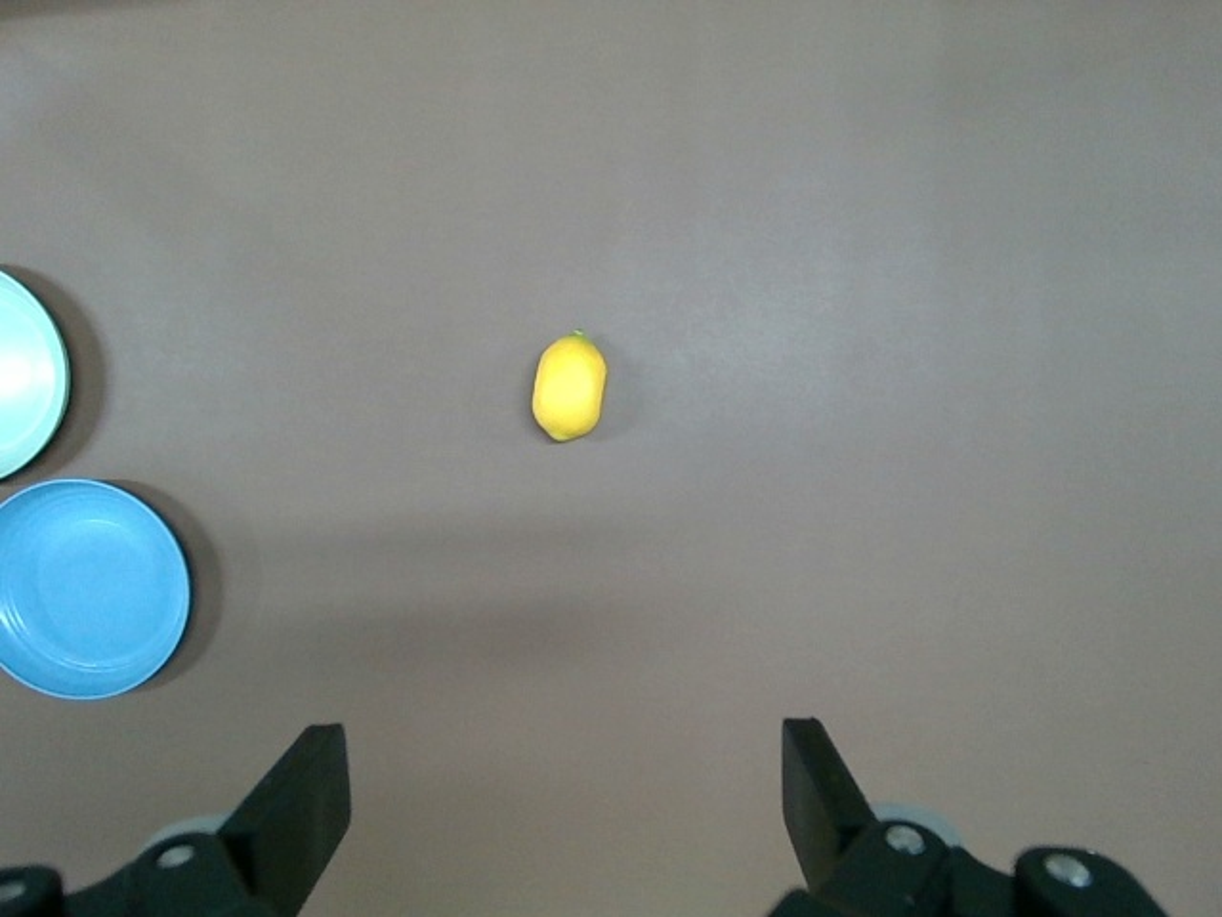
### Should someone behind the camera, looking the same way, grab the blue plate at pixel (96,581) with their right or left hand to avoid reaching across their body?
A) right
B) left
B

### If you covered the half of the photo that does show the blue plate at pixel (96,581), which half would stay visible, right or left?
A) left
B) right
B

